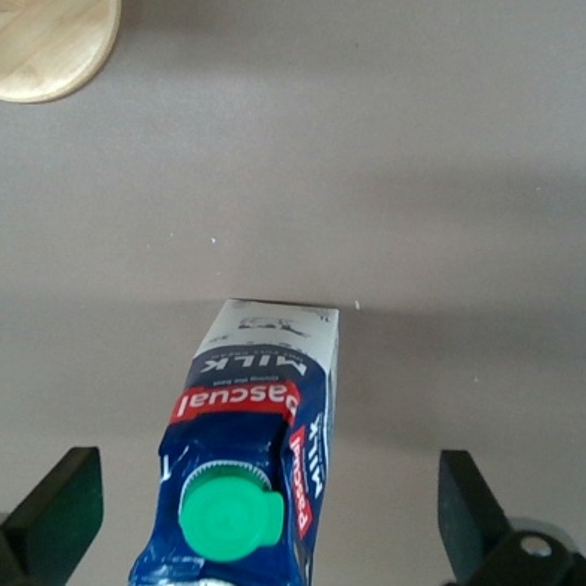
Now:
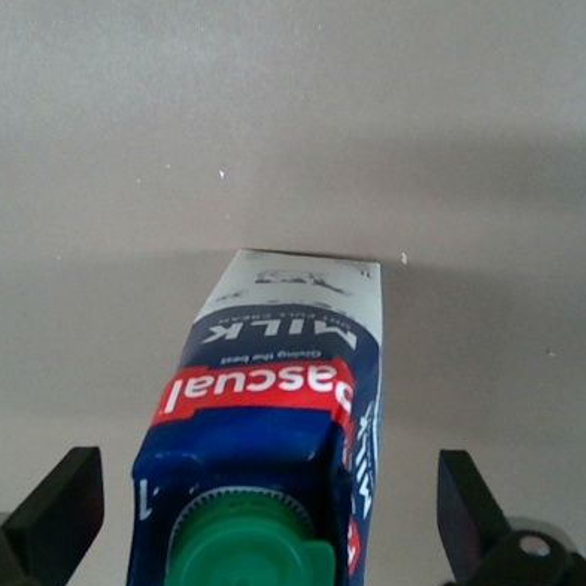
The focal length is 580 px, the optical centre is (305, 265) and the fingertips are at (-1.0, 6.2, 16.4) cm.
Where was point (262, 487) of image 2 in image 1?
[239, 461]
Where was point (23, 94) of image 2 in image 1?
[57, 179]
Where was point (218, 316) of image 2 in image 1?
[211, 353]
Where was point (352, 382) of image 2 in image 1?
[298, 396]
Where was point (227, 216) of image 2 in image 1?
[218, 273]
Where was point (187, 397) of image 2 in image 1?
[191, 406]
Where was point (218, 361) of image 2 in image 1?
[211, 383]
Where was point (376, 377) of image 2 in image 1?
[323, 395]
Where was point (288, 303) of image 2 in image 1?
[260, 344]
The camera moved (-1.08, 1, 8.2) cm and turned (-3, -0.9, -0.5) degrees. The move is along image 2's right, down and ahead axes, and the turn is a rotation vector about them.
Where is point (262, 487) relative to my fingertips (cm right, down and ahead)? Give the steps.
In image 1: (239, 461)
Lens distortion: small
Corrected for the turn = (239, 461) rotated by (3, 0.9, 0.5) degrees = (248, 427)
Shift in y = 427 - 487 = -60 px
Pixels from centre = 427 - 265 = 162 px
Depth = (focal length * move down - pixels from centre * move ahead) / shift = (580 * 1 - 162 * 8.2) / (-60) = (580 - 1328.4) / (-60) = -748.4 / (-60) = 12.5 cm
Right of the camera = (x - centre x) * depth / focal length = (262 - 305) * 12.5 / 580 = -0.9 cm
Down from the camera = (y - centre y) * depth / focal length = (487 - 265) * 12.5 / 580 = 4.8 cm
Offset = (right, down, depth) - fingertips = (-0.9, 4.8, 12.5) - (-1.0, 6.2, 16.4) = (0.1, -1.4, -3.9) cm
Between the fingers? maybe
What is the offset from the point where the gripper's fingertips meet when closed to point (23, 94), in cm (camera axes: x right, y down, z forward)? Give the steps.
In image 1: (57, 179)
Lens distortion: small
Corrected for the turn = (57, 179) rotated by (3, 0.9, 0.5) degrees = (66, 146)
Shift in y = 146 - 94 = 52 px
Pixels from centre = 146 - 265 = -119 px
Depth = (focal length * move down - pixels from centre * move ahead) / shift = (580 * 1 - (-119) * 8.2) / 52 = (580 - (-975.8)) / 52 = 1555.8 / 52 = 29.9 cm
Right of the camera: about -14.8 cm
Down from the camera: about -8.9 cm
Offset = (right, down, depth) - fingertips = (-14.8, -8.9, 29.9) - (-1.0, 6.2, 16.4) = (-13.8, -15.1, 13.5) cm
Between the fingers? no
